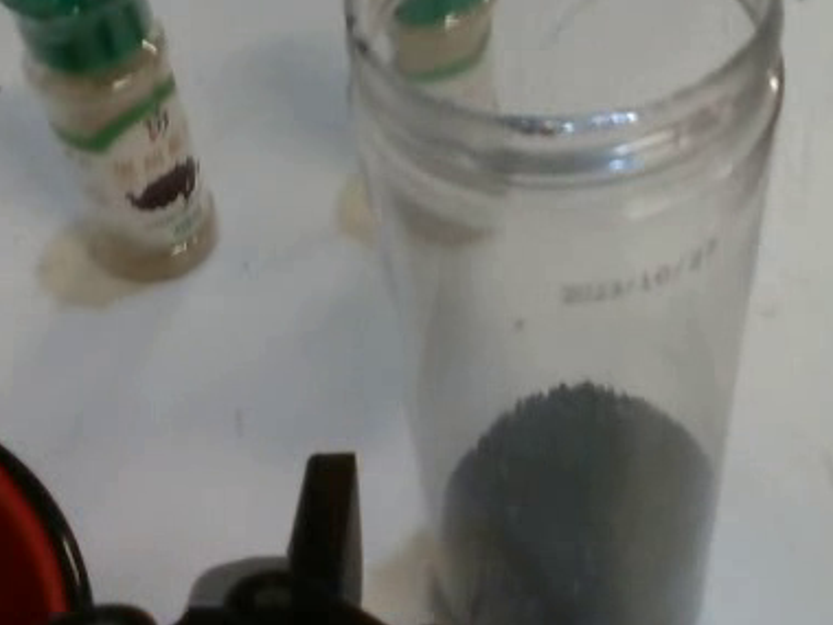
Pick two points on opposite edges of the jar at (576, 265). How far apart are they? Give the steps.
Physical size ~ 5.7 cm
Edges: (383, 262), (752, 268)
Apparent size = sqrt((752 - 383)**2 + (268 - 262)**2) = 369 px
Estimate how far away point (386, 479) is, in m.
0.341
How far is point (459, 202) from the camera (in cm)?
18.0
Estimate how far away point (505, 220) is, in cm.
17.9
